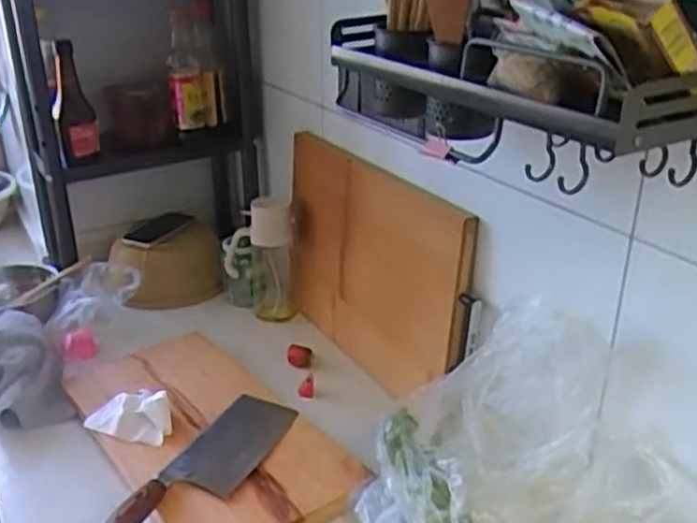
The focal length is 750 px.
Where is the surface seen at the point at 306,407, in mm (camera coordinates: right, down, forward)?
(-64, 218, 1124)

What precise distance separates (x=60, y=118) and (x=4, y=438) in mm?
527

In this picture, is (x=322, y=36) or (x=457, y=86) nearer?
(x=457, y=86)

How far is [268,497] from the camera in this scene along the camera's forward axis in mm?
899

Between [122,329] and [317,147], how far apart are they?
0.471 meters

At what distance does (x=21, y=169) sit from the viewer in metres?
1.621

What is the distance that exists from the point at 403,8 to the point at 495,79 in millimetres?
184

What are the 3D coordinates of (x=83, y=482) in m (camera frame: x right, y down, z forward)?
(-0.345, 0.289, 0.954)

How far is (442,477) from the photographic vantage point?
0.843 meters

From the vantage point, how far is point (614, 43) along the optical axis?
1.753ft

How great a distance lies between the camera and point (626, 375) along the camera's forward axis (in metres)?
0.797

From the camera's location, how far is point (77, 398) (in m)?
1.116

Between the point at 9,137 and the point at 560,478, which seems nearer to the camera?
the point at 560,478

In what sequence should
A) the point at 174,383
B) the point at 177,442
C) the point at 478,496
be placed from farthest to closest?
the point at 174,383
the point at 177,442
the point at 478,496

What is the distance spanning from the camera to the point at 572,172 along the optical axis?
0.655 metres

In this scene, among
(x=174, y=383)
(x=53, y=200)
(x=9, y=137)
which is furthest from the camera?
(x=9, y=137)

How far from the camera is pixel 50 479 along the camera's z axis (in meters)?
0.965

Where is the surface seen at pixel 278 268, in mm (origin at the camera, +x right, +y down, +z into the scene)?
(-123, 12, 1309)

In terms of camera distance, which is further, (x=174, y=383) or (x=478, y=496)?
(x=174, y=383)

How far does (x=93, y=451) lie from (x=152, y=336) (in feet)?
1.040

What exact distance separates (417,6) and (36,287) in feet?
2.935

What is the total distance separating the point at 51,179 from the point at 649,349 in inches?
38.39

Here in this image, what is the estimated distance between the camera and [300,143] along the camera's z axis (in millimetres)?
1283
